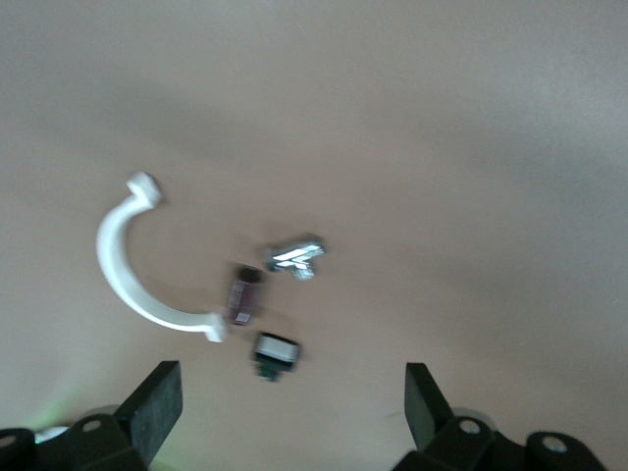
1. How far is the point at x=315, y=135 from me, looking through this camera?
approx. 0.339 meters
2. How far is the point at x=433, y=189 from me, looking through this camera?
approx. 0.348 meters
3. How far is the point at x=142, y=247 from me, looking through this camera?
approx. 0.418 meters
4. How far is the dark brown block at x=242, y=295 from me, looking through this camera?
approx. 0.399 meters
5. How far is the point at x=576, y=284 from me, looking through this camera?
approx. 0.374 meters
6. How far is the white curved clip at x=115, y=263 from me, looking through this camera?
approx. 0.415 meters
